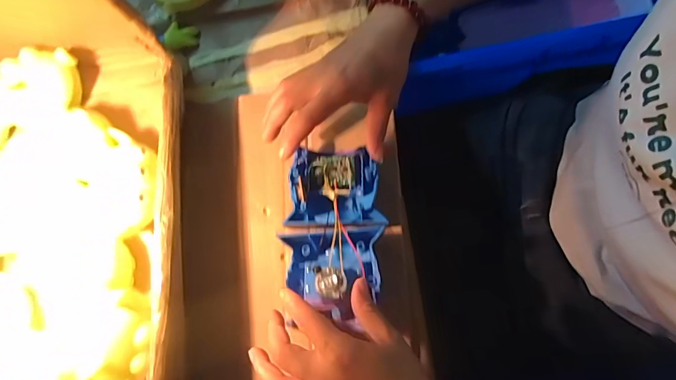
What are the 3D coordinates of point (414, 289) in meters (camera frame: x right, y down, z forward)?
(0.074, 0.096, 0.377)

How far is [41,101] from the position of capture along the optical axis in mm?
432

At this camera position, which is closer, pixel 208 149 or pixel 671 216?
pixel 671 216

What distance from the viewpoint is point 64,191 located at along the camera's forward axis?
455 millimetres

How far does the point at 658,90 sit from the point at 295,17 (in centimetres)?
34.7

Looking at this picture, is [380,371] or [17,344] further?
[17,344]

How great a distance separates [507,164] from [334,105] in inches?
11.49

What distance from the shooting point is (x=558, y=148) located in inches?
17.62

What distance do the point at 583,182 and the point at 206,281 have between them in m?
0.386

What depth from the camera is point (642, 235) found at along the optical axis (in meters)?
0.280

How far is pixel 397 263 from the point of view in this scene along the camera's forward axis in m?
0.386

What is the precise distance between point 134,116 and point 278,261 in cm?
24.3

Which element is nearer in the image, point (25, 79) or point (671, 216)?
point (671, 216)

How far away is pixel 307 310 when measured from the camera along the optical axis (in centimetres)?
28.5

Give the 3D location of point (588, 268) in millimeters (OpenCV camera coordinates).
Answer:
(256, 80, 398)

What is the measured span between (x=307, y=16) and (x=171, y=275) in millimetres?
314

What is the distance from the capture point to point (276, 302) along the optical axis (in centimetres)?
36.6

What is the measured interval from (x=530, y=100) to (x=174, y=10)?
458mm

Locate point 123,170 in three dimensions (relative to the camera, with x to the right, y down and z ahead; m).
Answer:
(-0.272, -0.025, 0.490)

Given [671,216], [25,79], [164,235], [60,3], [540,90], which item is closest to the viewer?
[671,216]

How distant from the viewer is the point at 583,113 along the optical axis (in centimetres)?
42.6

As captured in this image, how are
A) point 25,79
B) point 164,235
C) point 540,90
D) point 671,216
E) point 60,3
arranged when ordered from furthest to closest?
point 540,90 > point 25,79 > point 60,3 > point 164,235 > point 671,216

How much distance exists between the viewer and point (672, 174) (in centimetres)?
23.3
